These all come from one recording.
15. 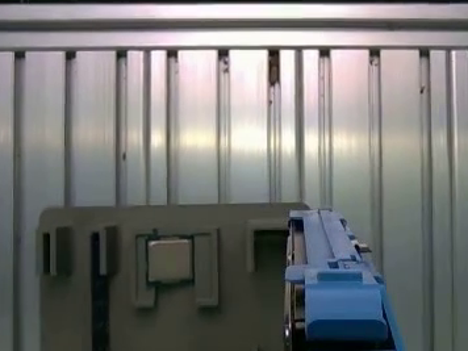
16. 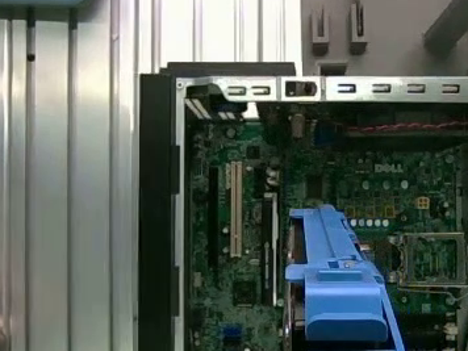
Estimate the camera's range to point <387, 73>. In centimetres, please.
About 48.9 centimetres.
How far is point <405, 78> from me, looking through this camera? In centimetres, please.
About 31.9 centimetres.
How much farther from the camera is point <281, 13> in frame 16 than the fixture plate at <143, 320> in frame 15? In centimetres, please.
10.9 centimetres.
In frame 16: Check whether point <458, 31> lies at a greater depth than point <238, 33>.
No.
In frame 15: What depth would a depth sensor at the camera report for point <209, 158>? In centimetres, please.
About 41.6 centimetres.
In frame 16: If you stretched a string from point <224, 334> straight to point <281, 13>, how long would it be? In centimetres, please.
About 30.9 centimetres.
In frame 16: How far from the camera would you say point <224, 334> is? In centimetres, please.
About 47.0 centimetres.
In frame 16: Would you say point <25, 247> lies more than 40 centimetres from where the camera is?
Yes.
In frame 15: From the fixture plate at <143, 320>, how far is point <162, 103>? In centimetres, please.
About 16.8 centimetres.
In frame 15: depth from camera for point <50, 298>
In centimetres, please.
About 41.1 centimetres.
